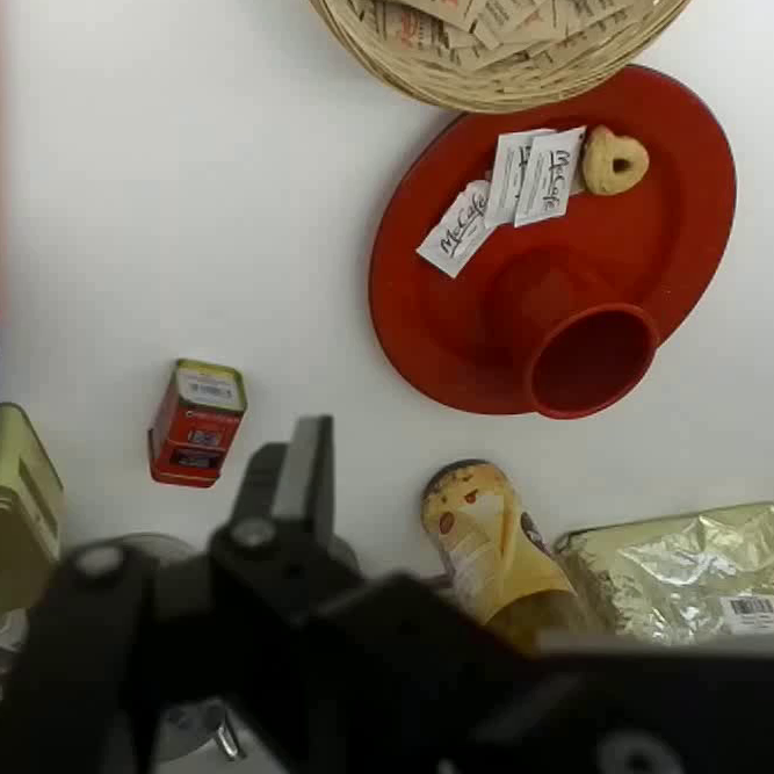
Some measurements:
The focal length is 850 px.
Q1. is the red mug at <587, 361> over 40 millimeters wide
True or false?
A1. True.

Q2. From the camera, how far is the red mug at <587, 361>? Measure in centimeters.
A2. 58.4 centimeters.

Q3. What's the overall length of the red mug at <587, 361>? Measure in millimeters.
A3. 118 millimeters.

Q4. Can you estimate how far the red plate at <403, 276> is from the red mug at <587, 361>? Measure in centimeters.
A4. 14.1 centimeters.

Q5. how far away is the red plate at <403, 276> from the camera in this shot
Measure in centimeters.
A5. 55.5 centimeters.

